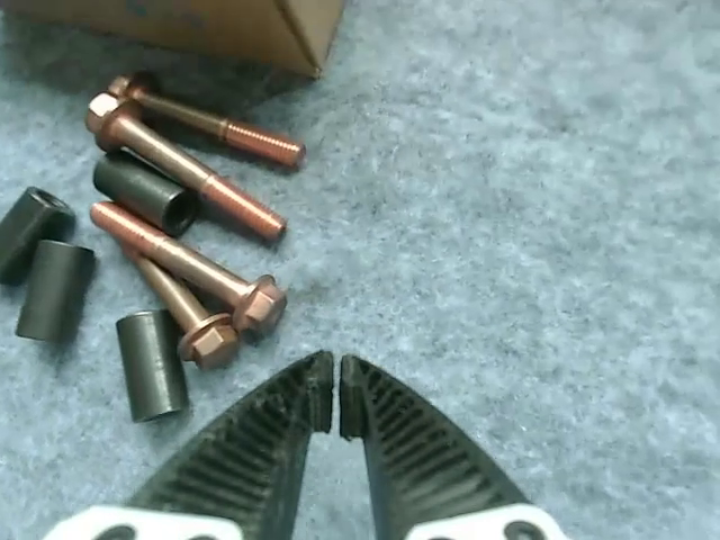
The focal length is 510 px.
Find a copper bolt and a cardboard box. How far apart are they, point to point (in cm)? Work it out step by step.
Copper bolt: at (114, 118), depth ≈ 16.7 cm
Cardboard box: at (288, 34), depth ≈ 15.7 cm
Offset in the image plane ≈ 6.3 cm
Depth offset = 16.7 - 15.7 = 1.0 cm
Straight-line distance = √(offset in the image plane² + depth offset²) = √(6.3² + 1.0²) = 6.4 cm
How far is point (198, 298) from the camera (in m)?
0.17
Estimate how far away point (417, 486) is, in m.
0.09
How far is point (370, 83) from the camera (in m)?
0.18
